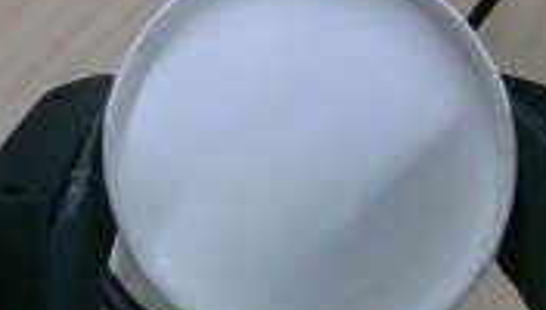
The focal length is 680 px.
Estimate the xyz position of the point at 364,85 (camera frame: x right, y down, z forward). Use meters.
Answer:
(0.011, -0.009, 0.085)

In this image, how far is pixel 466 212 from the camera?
0.085m

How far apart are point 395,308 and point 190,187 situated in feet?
0.094

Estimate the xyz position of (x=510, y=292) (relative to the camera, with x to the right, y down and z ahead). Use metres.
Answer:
(0.106, 0.061, 0.316)

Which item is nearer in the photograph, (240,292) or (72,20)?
(240,292)

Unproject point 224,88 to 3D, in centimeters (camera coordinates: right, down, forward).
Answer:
(-0.6, -0.8, 8.4)

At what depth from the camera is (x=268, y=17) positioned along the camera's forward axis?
0.277 feet

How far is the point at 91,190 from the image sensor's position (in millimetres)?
82

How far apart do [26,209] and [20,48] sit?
0.288m

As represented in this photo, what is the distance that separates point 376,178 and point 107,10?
291 mm

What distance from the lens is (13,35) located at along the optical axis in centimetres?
33.2

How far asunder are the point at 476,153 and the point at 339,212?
0.018 m

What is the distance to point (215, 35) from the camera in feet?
0.276

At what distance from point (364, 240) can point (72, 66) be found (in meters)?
0.275

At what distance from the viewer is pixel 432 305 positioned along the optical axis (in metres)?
0.084

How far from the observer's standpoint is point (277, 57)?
0.277 feet

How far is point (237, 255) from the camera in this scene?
0.084 m

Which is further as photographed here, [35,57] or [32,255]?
[35,57]

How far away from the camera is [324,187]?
0.085 metres

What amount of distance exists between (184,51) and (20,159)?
0.078ft

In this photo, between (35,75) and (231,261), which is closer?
(231,261)
